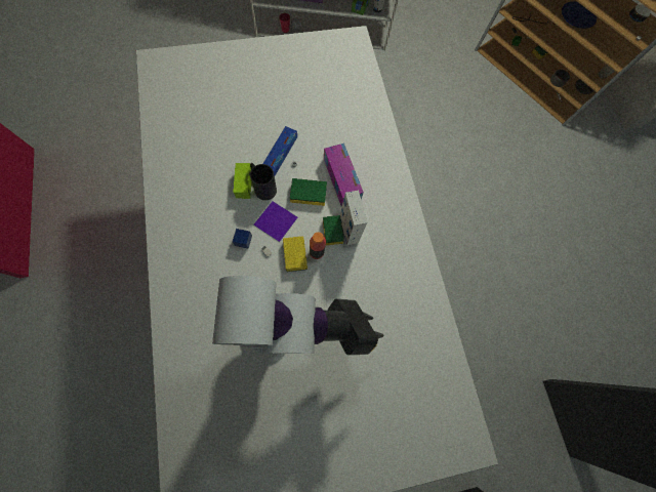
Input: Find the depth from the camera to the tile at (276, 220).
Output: ~1132 millimeters.
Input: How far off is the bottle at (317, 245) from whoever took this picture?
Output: ~990 millimeters.
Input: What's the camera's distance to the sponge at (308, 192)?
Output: ~1136 millimeters.
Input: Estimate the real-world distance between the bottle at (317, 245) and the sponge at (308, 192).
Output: ~229 millimeters.
